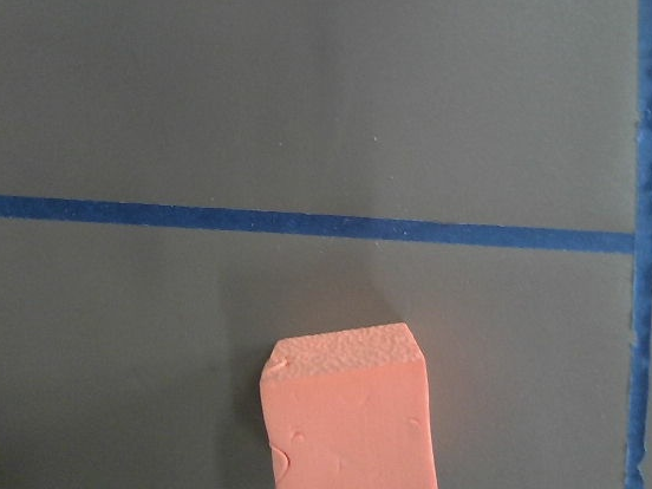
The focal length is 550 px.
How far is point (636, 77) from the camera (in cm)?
24.0
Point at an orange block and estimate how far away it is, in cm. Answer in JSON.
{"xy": [343, 393], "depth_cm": 18.4}
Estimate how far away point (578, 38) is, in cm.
24.0
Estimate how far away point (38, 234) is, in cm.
23.9
